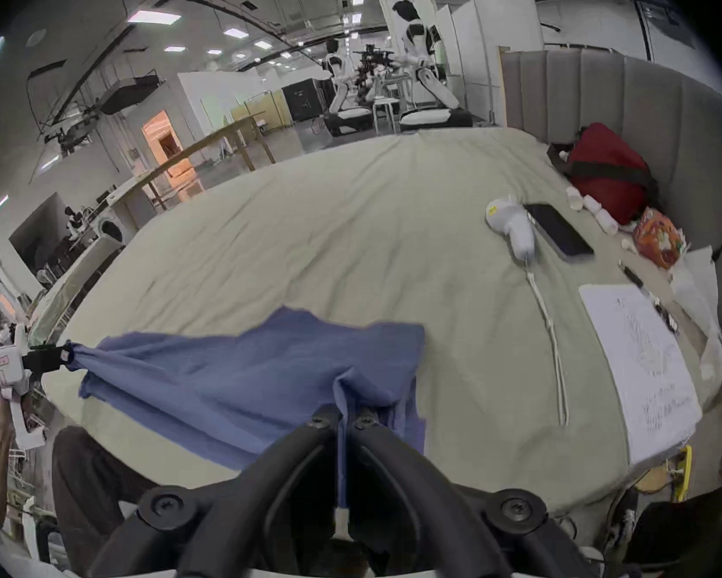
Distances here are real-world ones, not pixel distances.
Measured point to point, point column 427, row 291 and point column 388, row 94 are 208.1 in apart.
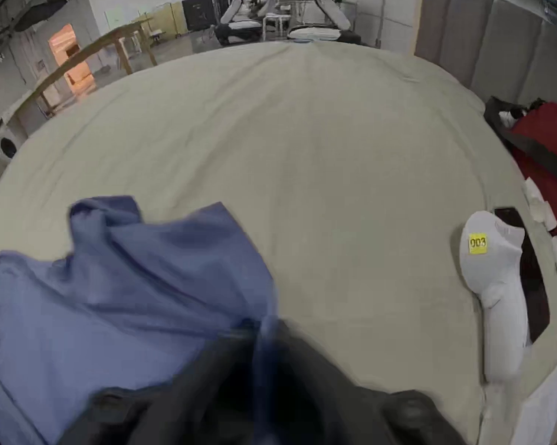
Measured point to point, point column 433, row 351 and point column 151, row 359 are 6.8 in apart.
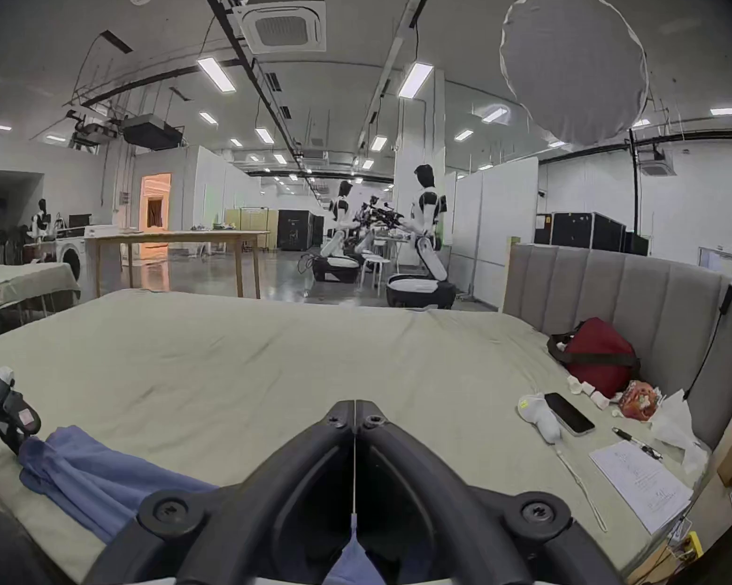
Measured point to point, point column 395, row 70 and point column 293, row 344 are 272.4 in apart.
